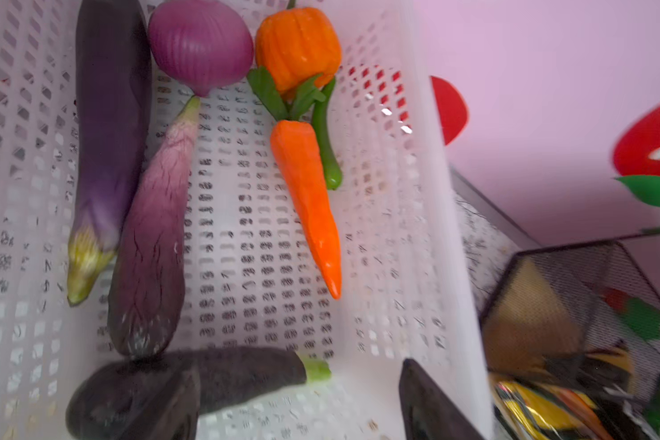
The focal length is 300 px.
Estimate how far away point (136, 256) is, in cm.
17.5
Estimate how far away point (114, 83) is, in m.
0.191
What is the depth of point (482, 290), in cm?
33.2
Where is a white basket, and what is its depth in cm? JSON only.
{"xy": [395, 155], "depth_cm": 22.3}
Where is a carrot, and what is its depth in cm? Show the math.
Pixel: (309, 201)
Edges: (287, 121), (334, 298)
Span in pixels = √((334 - 287)² + (298 - 121)²) = 183 px
True span ≈ 13.8 cm
Depth = focal length × true span / span in pixels = 300 × 13.8 / 183 = 22.6 cm
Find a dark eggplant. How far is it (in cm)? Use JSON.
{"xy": [238, 372], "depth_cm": 18.7}
